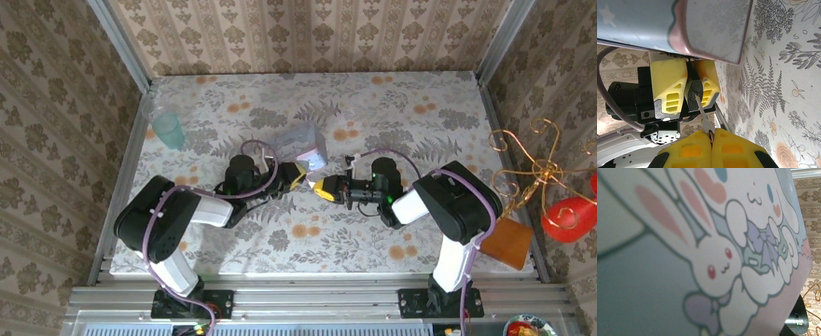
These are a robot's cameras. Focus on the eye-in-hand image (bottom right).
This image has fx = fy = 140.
Tell me how much more distant the spot at (814, 259) is than the spot at (801, 307). (in m) Return JSON.
Answer:
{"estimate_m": 0.391}
Can you tell how far the spot at (795, 328) is from the camera in m? Return JSON.
Answer:
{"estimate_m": 0.220}
Are the camera and the spot at (808, 176) separated by more than 1 m? Return JSON.
Answer:
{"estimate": false}
The spot at (813, 302) is how far from the camera in m? Return JSON.
Answer:
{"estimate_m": 0.608}
Can you tell how far the spot at (811, 186) is from the camera in m? Return JSON.
Answer:
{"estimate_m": 0.637}
What depth does the camera see the spot at (812, 191) at in m? Return JSON.
Answer:
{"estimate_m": 0.635}
